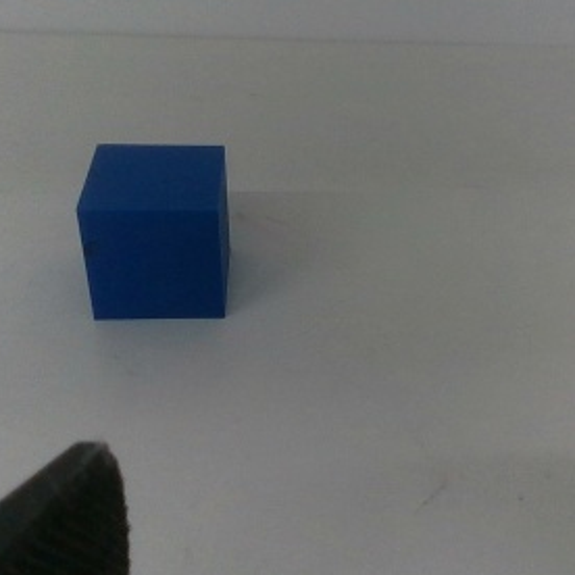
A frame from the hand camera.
the blue cube width = 5.5 cm.
